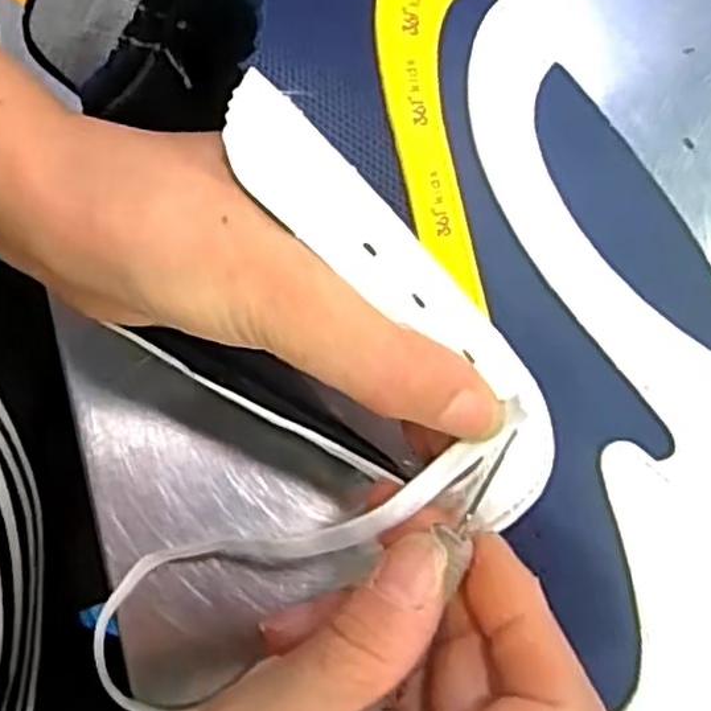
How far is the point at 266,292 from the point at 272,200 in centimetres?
2.2

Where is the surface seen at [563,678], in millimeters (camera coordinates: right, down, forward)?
(40, 63, 182)

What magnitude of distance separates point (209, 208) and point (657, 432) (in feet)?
0.380

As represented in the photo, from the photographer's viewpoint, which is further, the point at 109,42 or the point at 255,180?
the point at 109,42

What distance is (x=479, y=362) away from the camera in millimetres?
207

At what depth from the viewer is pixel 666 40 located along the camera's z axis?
0.354 m

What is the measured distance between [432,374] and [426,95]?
6.4 centimetres

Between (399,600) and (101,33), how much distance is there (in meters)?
0.172

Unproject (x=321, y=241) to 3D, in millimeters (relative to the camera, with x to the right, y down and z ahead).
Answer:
(-8, -26, 195)

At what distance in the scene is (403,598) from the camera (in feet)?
0.633

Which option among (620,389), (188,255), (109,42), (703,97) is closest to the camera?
(188,255)

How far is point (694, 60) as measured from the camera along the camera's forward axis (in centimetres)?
35.4

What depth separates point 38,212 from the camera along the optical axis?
0.634 feet

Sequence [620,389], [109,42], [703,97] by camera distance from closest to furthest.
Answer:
[620,389] → [109,42] → [703,97]

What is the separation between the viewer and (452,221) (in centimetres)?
19.7

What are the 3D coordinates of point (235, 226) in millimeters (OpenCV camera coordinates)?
(-27, -29, 189)

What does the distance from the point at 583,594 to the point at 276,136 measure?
0.128 meters

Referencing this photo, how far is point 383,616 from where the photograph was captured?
0.191 meters

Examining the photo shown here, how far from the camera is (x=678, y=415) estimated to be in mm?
210

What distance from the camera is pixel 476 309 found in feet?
0.663

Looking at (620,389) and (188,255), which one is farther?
(620,389)

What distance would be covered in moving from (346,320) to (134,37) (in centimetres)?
11.8

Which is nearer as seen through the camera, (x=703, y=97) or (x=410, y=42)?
(x=410, y=42)
